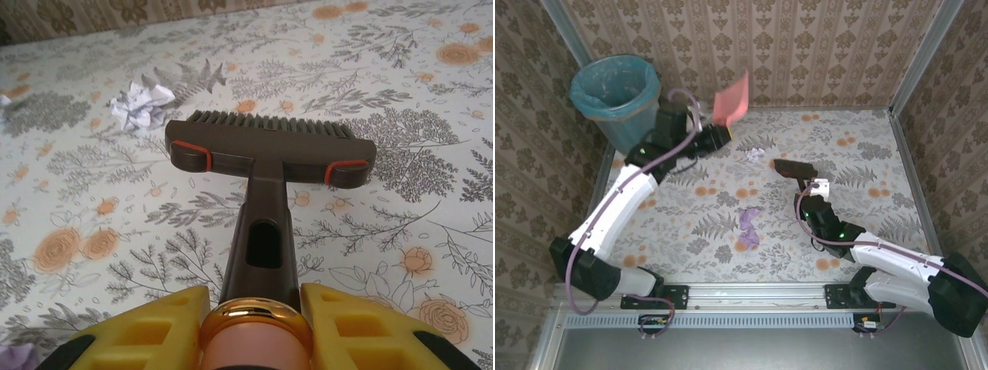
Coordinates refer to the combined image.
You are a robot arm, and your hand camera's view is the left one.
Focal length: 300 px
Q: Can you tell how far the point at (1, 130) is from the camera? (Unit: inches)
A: Around 15.1 inches.
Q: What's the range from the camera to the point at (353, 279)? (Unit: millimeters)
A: The depth is 206 millimeters.
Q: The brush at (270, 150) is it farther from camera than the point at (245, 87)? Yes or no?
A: no
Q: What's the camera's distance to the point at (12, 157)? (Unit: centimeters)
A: Approximately 34.7 centimeters.
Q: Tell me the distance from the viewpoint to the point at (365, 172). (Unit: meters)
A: The camera is 0.179 meters from the point at (365, 172).
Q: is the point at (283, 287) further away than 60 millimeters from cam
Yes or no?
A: yes
